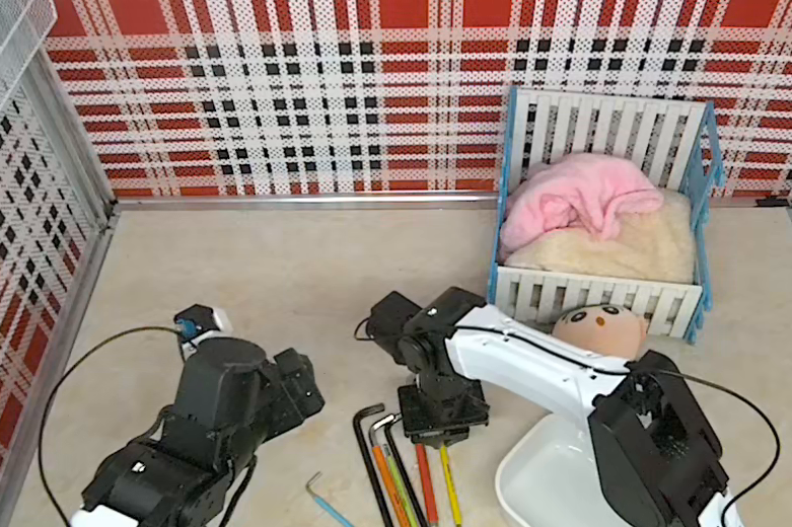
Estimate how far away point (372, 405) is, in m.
0.993
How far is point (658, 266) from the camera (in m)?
1.041
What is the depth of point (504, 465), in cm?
87.0
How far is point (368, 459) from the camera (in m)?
0.942
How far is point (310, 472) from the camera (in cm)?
93.7
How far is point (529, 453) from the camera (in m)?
0.903
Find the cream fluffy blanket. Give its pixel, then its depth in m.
(656, 241), 1.063 m
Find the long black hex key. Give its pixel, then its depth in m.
(357, 421), 0.971 m
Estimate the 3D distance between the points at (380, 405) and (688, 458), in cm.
47.2
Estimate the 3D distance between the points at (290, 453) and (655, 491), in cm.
52.1
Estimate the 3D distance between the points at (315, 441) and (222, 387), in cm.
41.5
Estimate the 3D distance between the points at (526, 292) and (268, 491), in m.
0.429
